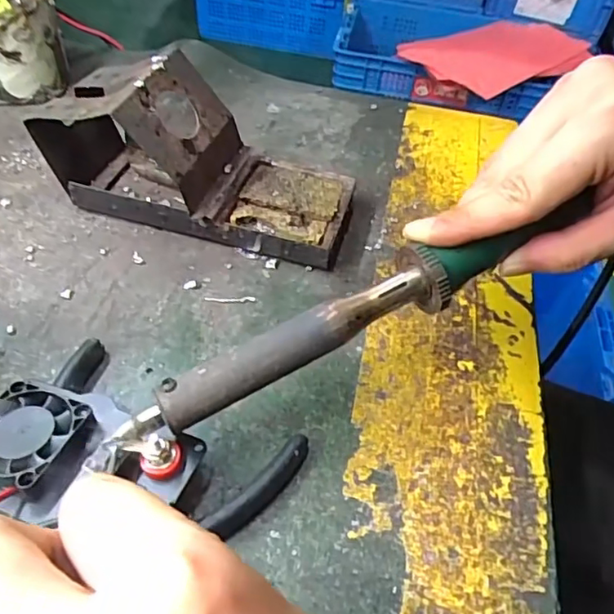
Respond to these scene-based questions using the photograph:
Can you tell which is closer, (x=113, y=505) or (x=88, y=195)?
(x=113, y=505)

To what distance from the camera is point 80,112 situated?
29.9 cm

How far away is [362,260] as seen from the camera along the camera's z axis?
350mm

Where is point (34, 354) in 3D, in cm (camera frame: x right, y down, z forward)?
(-13.3, 2.3, 28.2)

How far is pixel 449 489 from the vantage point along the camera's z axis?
25.2 cm

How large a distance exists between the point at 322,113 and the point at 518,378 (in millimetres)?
263

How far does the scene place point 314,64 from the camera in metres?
2.115

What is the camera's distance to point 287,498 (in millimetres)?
244

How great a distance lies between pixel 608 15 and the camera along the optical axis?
1.607 meters

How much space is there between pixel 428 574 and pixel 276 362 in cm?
10.2

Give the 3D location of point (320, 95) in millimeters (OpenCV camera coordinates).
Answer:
(11, -172, 469)

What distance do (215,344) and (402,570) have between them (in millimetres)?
135

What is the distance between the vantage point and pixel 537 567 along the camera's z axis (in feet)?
0.757

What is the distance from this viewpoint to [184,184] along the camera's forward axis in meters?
0.313

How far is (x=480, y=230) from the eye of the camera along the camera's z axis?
24.0 centimetres

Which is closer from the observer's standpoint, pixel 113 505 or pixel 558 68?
pixel 113 505

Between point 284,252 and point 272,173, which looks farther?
point 272,173

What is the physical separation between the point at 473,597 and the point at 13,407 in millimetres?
197

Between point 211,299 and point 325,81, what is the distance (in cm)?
205.8

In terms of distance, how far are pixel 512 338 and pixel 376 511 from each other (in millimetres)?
127

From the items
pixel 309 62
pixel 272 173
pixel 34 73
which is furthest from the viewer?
pixel 309 62

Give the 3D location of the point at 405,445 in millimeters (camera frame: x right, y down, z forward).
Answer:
(45, 63, 265)

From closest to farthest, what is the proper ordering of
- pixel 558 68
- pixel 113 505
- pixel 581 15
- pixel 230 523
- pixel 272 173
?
pixel 113 505 < pixel 230 523 < pixel 272 173 < pixel 558 68 < pixel 581 15
